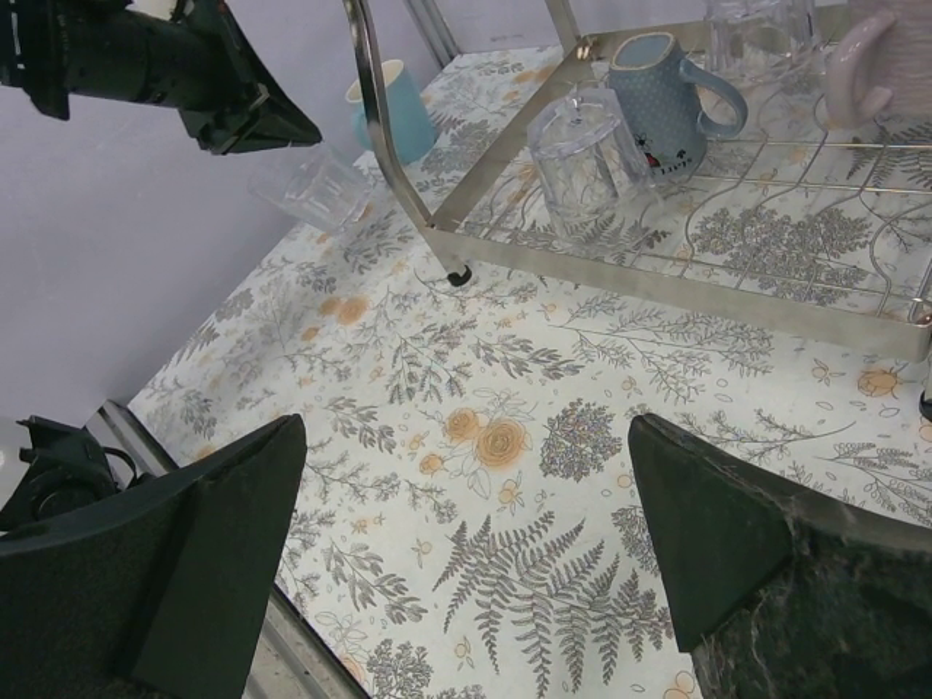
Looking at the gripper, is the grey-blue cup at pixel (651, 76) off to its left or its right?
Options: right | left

right

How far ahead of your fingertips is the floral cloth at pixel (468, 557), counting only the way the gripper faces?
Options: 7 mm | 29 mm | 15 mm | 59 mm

59 mm

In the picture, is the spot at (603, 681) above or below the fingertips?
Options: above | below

below

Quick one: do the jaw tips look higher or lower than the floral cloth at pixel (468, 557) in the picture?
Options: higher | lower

higher

